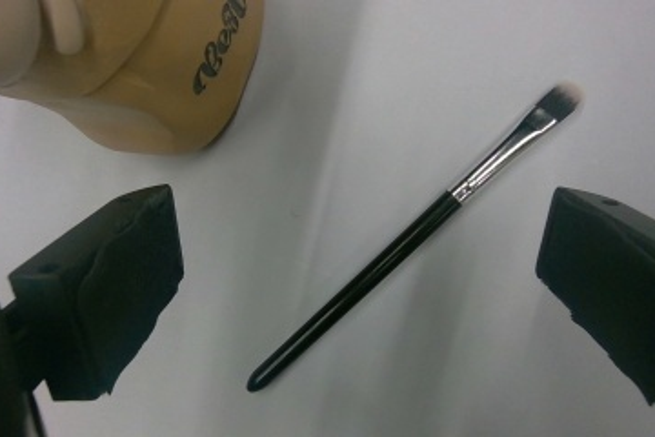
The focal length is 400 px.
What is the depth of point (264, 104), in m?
0.147
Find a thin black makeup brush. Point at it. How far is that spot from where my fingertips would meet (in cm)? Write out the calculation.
Where the fingertips would meet: at (366, 225), depth: about 11.2 cm
Thin black makeup brush: at (410, 241), depth: about 13.9 cm
Ahead = object depth - fingertip depth = 13.9 - 11.2 = 2.7 cm
Right of the fingertips: about 1.8 cm
Down from the fingertips: about 0.6 cm
Total distance = sqrt(ahead^2 + right^2 + down^2) = sqrt(2.7^2 + 1.8^2 + 0.6^2) = 3.3 cm
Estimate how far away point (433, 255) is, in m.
0.141
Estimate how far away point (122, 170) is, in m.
0.157
